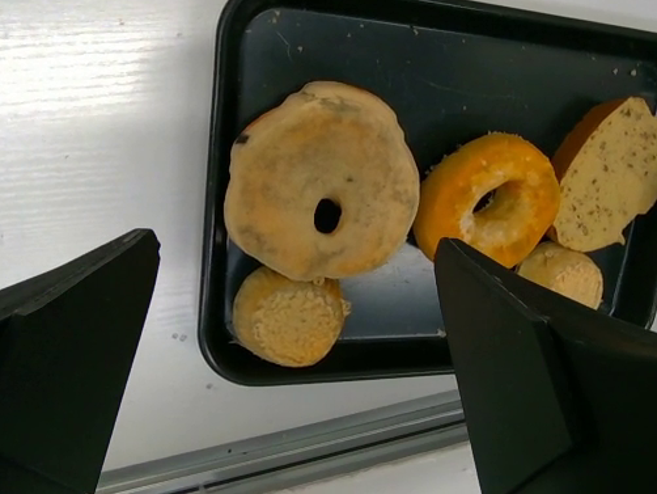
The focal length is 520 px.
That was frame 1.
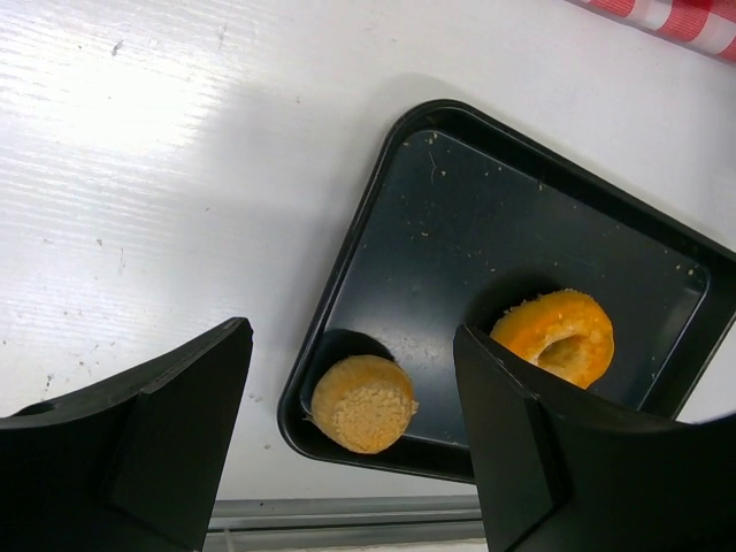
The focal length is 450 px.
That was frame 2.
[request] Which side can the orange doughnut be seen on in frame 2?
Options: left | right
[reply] right
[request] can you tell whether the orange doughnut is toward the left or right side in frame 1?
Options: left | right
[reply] right
